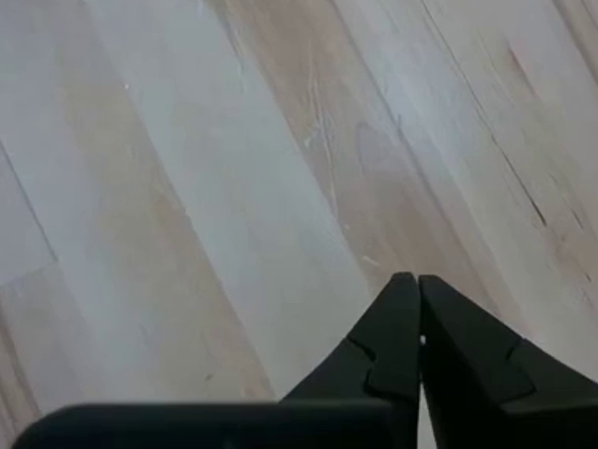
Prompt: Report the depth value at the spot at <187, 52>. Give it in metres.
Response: 0.182 m

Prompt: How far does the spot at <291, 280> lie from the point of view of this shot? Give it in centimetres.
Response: 17.5 cm

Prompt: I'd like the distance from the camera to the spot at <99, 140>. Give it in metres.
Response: 0.181 m

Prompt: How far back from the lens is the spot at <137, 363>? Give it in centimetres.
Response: 17.5 cm

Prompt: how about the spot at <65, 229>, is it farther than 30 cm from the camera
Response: no

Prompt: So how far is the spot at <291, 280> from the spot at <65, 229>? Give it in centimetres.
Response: 7.6 cm

